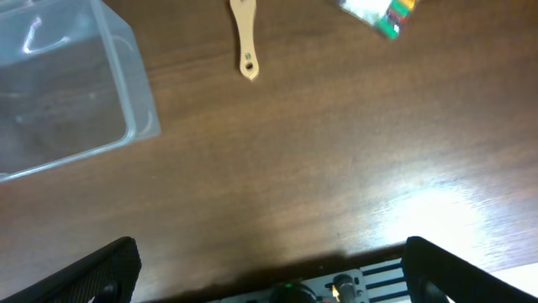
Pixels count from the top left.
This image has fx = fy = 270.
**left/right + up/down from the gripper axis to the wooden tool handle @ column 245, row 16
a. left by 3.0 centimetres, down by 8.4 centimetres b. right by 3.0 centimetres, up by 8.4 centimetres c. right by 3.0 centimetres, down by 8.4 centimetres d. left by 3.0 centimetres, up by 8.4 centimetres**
d

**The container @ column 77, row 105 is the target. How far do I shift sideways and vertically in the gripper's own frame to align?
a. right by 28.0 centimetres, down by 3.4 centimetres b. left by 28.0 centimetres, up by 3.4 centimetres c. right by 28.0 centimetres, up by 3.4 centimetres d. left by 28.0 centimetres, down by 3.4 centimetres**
d

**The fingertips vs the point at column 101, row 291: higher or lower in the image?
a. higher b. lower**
a

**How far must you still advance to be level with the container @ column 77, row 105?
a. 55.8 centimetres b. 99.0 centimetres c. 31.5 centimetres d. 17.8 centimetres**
c

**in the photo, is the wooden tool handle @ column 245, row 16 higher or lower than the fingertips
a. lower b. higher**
b

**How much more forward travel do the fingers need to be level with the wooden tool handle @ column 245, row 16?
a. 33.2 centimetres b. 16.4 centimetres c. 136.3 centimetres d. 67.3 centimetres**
a

